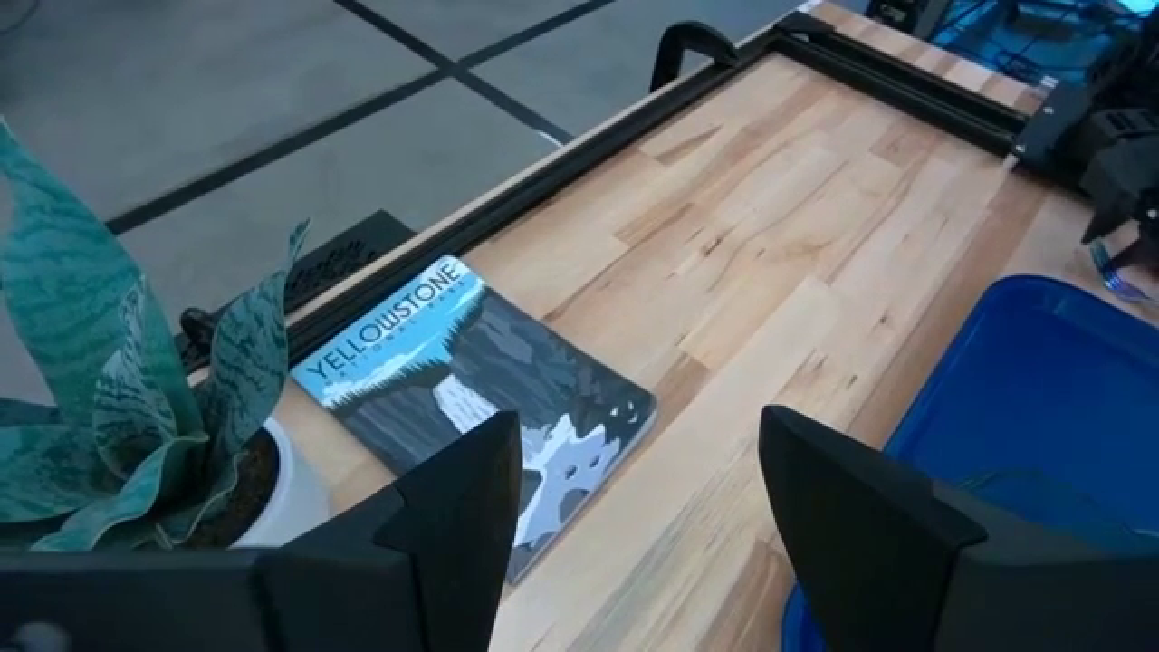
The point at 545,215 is 0 millimeters above the tabletop.
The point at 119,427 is 140 millimeters above the tabletop.
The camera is 373 millimeters above the tabletop.
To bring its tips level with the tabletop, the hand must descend 274 millimeters.
